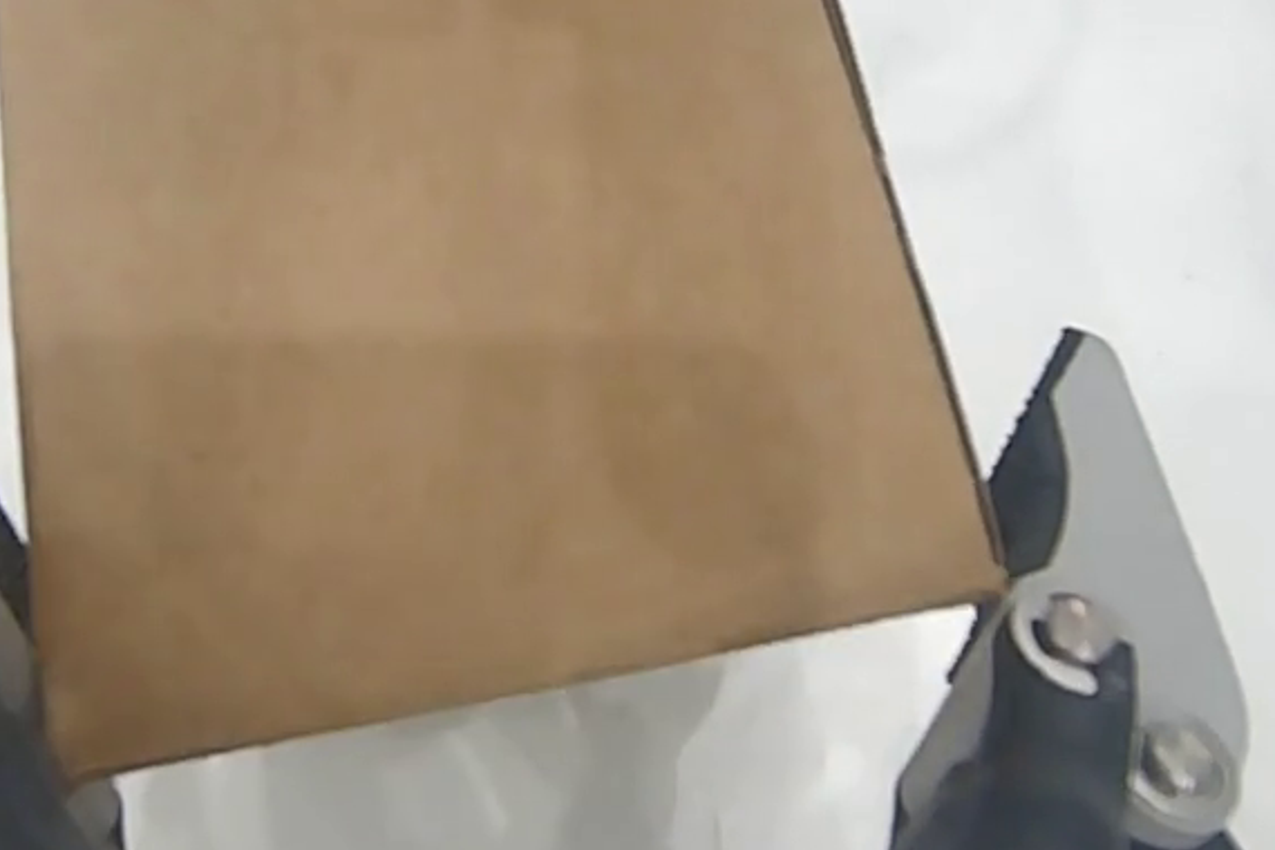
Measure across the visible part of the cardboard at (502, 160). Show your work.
Actual span ≈ 8.4 cm
Edges: (10, 257), (859, 90)
Apparent span = √((859 - 10)² + (257 - 90)²) = 865 px
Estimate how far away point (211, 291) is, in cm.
9.5
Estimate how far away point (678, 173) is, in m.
0.100
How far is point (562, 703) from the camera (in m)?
0.164
